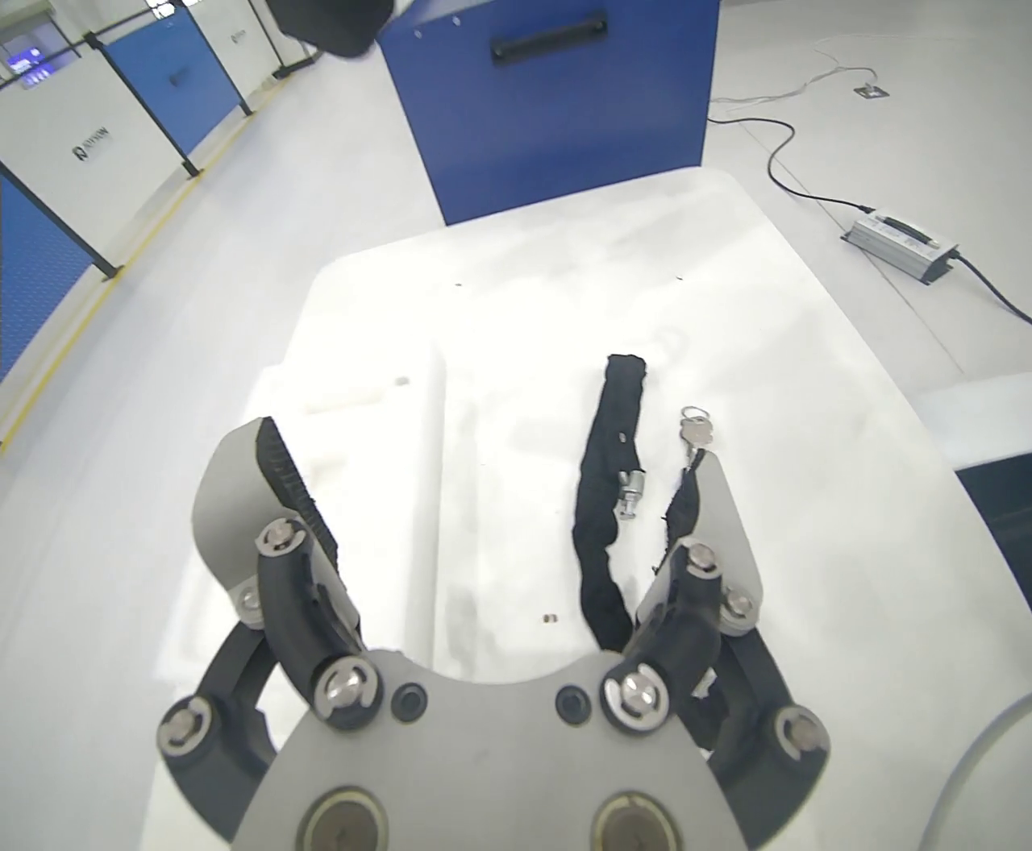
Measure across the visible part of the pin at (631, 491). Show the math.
Real size ~ 3.4 cm
Edges: (631, 471), (632, 518)
Apparent size = sqrt((632 - 631)**2 + (518 - 471)**2) = 47 px
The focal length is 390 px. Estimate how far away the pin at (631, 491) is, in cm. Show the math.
Distance from the camera = focal length * real size / apparent size = 390 * 3.4 / 47 = 28.2 cm
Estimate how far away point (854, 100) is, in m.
1.54
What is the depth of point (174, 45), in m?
3.02
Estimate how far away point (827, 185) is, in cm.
128.8
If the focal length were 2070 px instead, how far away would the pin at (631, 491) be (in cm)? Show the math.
Distance from the camera = focal length * real size / apparent size = 2070 * 3.4 / 47 = 149.7 cm
